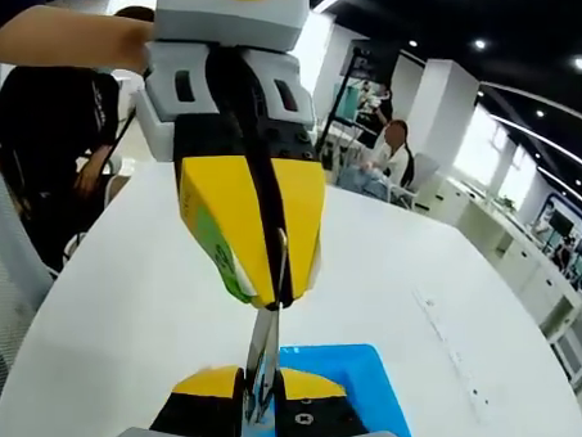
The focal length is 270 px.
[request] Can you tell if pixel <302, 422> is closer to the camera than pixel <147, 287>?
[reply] yes
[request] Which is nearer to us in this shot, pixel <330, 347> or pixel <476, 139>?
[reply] pixel <330, 347>
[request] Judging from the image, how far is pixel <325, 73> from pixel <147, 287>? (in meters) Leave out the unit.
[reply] 4.29
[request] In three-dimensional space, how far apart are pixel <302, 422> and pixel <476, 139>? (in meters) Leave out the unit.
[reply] 5.50
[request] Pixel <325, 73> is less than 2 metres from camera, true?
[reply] no
